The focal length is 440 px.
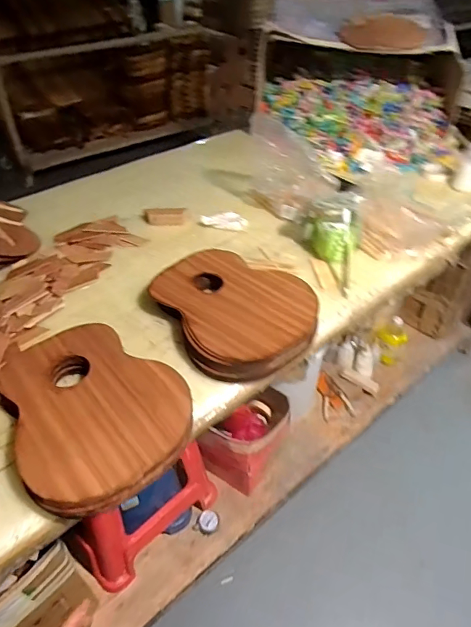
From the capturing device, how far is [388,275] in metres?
0.959

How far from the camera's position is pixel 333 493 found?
1365mm

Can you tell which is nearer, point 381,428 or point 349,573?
point 349,573

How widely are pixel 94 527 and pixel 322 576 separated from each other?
0.702m

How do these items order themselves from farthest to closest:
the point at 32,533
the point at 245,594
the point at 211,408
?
the point at 245,594 → the point at 211,408 → the point at 32,533

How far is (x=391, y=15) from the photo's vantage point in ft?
4.523

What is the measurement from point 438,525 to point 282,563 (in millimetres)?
468

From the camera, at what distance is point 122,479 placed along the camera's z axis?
573 millimetres

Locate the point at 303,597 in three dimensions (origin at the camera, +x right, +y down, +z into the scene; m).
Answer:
(0.194, 0.815, 1.270)

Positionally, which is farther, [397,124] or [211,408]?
[397,124]

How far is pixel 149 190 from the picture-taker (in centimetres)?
131.8

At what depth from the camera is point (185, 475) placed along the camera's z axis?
116.8 cm

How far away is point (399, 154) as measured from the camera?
132.0cm

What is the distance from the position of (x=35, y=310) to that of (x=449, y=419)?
4.634ft

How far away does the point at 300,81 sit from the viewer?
147.3 cm

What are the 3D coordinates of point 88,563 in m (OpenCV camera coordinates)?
(-0.364, 0.619, 1.096)

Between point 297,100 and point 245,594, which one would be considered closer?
point 245,594

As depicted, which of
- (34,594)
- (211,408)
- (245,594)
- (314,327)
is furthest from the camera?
(245,594)

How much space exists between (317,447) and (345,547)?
0.957ft

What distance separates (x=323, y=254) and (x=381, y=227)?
0.183m

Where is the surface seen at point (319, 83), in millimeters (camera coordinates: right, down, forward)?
(278, -759, 1459)

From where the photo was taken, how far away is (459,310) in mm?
1731

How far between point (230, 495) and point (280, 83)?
52.12 inches
